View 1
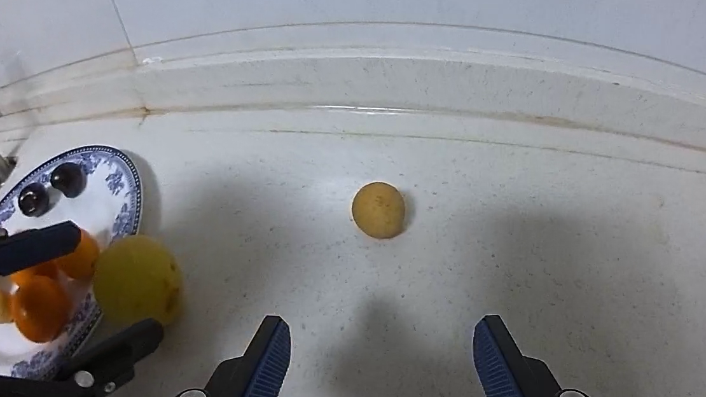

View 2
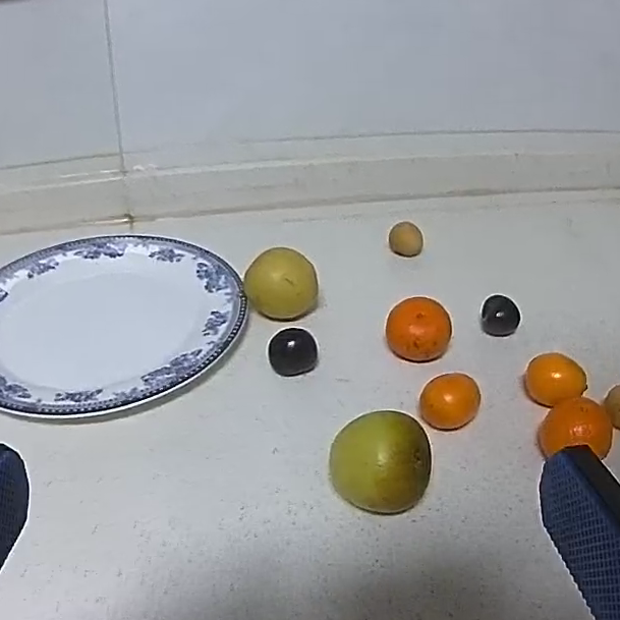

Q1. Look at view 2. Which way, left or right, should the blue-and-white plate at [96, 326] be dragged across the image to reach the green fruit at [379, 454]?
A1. Right.

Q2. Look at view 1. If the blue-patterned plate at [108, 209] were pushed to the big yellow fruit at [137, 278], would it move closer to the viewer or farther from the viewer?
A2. Closer.

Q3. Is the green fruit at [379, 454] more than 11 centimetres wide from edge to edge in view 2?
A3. No.

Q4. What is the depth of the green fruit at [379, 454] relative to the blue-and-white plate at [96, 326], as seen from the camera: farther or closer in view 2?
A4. Closer.

